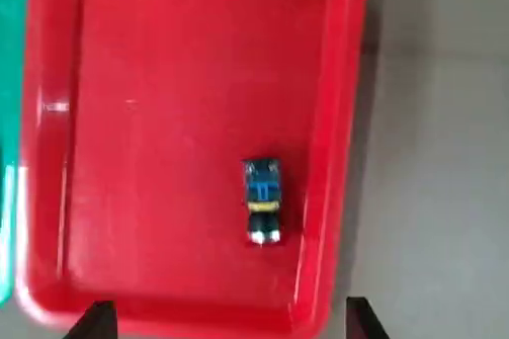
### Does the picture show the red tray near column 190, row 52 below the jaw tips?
No.

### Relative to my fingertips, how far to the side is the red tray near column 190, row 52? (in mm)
Left by 49 millimetres.

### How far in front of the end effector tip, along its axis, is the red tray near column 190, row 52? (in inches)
Around 7.8 inches.

